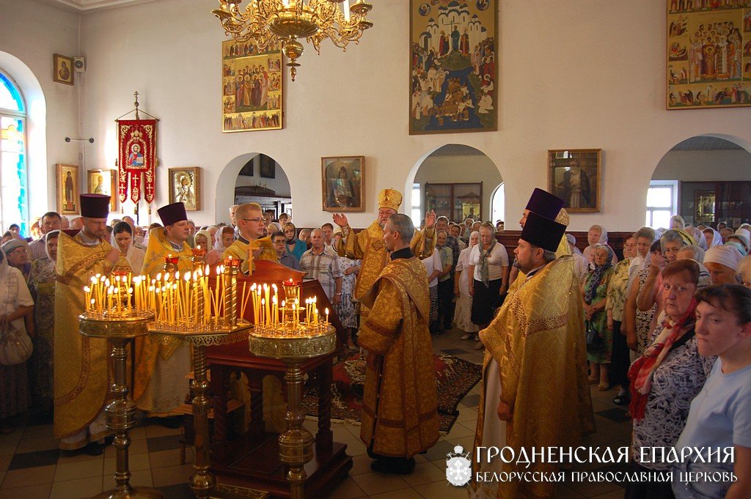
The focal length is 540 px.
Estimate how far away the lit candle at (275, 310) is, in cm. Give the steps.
Opposite edges: (274, 295), (275, 325)
Physical size ≈ 14.9 cm
Size in the image = √((275 - 274)² + (325 - 295)²) = 30 px
Distance = focal length · physical size / size in the image = 540 · 14.9 / 30 = 268.2 cm
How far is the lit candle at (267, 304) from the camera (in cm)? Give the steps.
Opposite edges: (267, 284), (268, 325)
Physical size ≈ 20.2 cm
Size in the image = √((268 - 267)² + (325 - 284)²) = 41 px
Distance = focal length · physical size / size in the image = 540 · 20.2 / 41 = 266.0 cm
